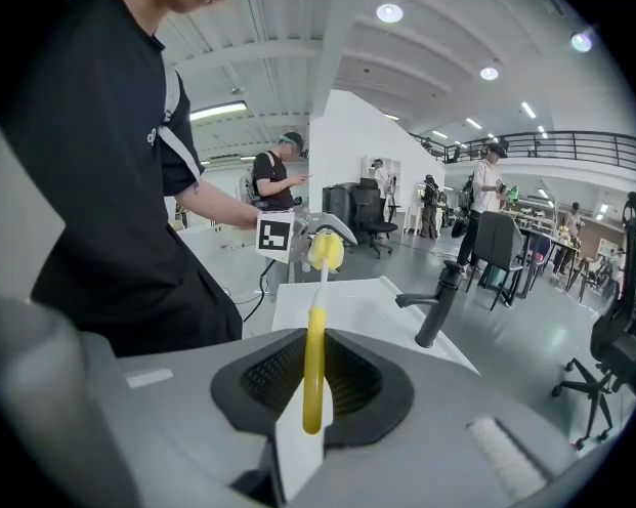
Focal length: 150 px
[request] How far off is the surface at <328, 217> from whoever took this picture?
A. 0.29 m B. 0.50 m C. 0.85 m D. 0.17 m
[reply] A
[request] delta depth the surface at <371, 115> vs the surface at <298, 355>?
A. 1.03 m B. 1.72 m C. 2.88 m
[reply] C
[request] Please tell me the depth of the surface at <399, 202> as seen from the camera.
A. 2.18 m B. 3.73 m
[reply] B
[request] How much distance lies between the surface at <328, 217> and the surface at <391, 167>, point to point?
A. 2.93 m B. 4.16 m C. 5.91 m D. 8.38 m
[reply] B
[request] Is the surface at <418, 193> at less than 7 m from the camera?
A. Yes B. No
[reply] A
